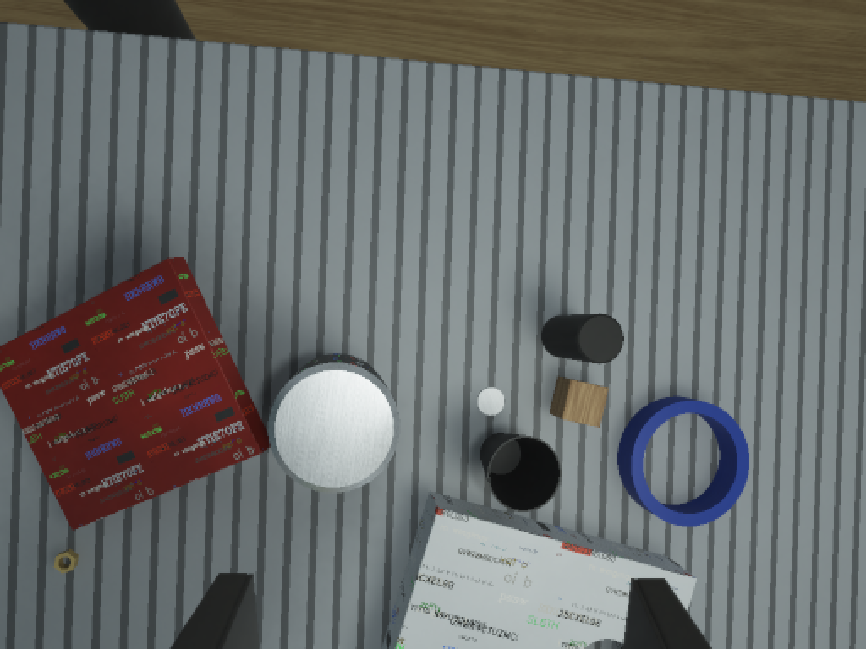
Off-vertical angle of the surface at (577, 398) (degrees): 89
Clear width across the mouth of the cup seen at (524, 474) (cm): 4.8
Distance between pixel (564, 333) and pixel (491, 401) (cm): 8.2
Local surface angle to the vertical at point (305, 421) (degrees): 90
